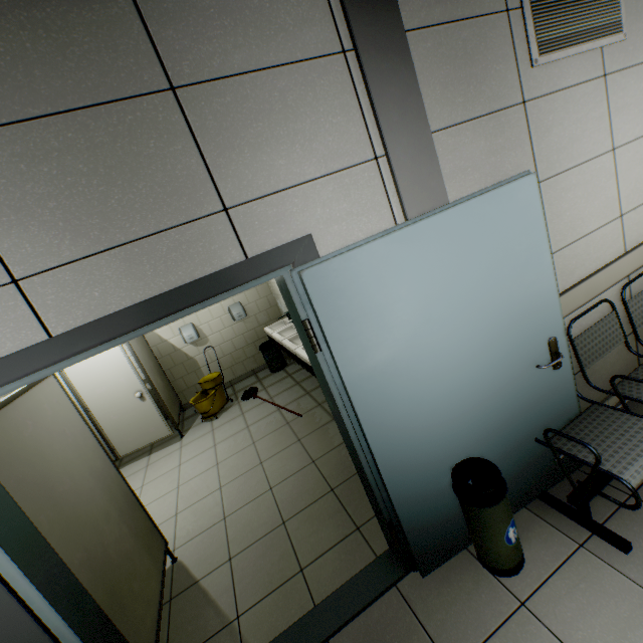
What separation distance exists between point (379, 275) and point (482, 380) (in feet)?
3.02

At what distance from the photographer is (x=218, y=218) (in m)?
1.40

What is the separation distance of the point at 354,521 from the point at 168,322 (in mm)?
2195

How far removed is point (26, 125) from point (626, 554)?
11.2 feet

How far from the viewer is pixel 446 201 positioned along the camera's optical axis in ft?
5.91

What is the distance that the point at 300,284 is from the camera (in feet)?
5.05

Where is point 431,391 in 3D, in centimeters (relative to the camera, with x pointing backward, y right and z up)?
(-179, 61, -39)

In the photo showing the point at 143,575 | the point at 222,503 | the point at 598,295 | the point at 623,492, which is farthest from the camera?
the point at 222,503

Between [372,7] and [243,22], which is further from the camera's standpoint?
[372,7]

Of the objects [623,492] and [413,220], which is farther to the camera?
[623,492]

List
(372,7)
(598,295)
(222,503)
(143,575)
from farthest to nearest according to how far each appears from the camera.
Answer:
(222,503)
(598,295)
(143,575)
(372,7)

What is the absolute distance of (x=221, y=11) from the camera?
1314 mm

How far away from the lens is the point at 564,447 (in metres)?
1.96

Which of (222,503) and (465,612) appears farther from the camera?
(222,503)

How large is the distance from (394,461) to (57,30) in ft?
7.68

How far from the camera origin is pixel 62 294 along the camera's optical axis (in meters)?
1.23

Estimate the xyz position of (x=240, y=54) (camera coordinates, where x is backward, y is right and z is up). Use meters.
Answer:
(-1.36, -0.34, 1.13)

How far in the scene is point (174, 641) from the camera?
222 cm

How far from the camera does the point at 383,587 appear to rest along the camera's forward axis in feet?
6.65

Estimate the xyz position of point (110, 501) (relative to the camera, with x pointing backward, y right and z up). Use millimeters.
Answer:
(-2312, -1521, -1297)

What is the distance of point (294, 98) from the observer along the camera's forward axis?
146 centimetres

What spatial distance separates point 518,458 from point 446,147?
6.45 ft

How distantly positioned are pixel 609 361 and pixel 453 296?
1911 mm
